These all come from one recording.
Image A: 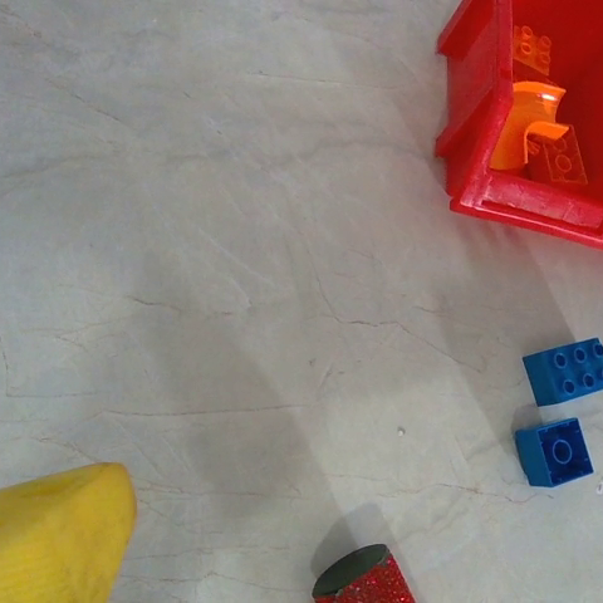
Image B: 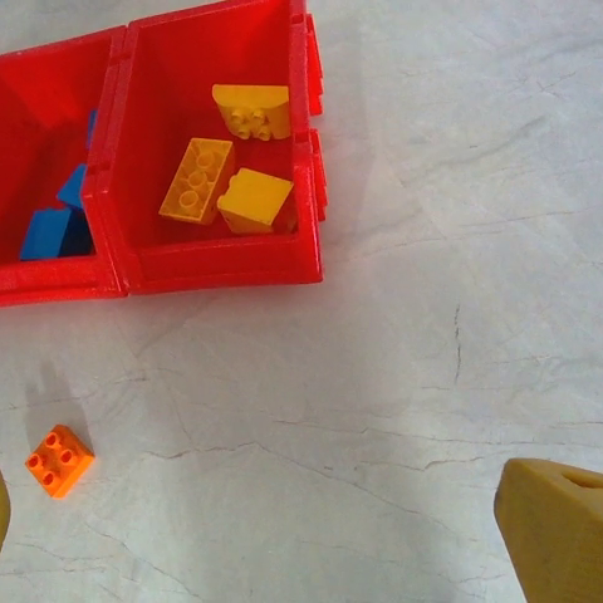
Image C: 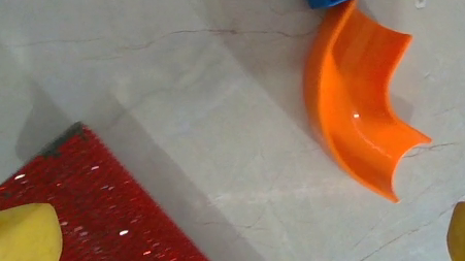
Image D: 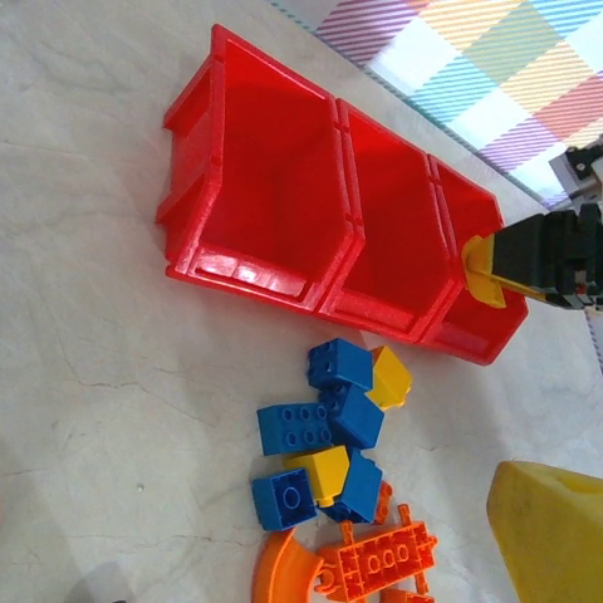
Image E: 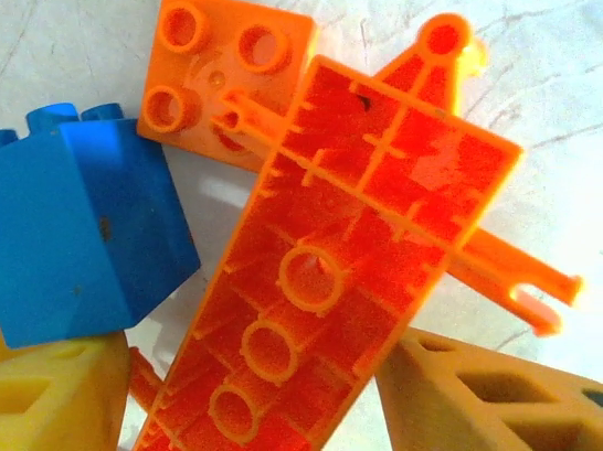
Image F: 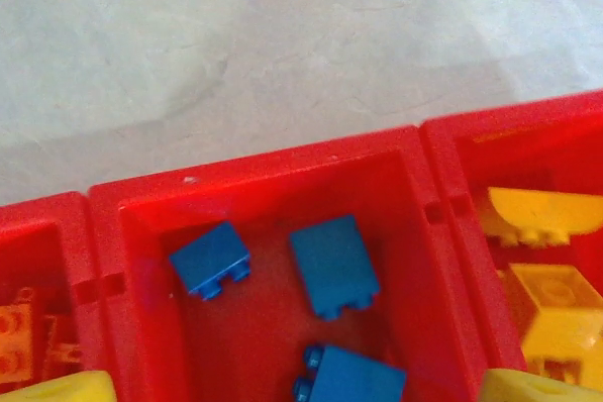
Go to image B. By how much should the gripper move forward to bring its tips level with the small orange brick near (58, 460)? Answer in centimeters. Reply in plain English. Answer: About 15.5 centimetres.
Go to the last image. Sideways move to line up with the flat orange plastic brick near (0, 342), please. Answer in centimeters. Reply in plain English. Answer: My estimate is 12.1 centimetres to the left.
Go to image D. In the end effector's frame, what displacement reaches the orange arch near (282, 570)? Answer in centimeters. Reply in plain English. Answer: 2.8 centimetres to the right, 20.8 centimetres down and 13.1 centimetres forward, gripper frame.
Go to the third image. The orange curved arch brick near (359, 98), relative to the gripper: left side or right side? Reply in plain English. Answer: Easy: right.
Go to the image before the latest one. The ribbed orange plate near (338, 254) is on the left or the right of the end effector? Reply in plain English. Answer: right
